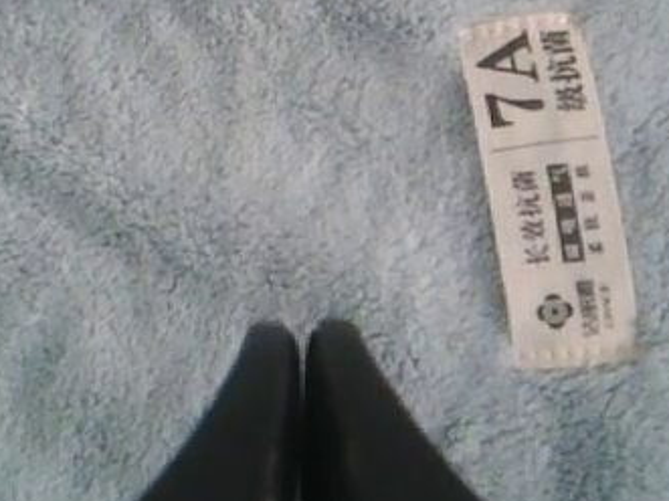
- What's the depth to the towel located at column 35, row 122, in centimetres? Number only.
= 18.6
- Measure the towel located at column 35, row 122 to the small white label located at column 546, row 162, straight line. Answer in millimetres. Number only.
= 93
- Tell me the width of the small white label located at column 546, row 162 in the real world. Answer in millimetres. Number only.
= 20
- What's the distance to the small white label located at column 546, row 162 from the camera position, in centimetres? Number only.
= 16.7
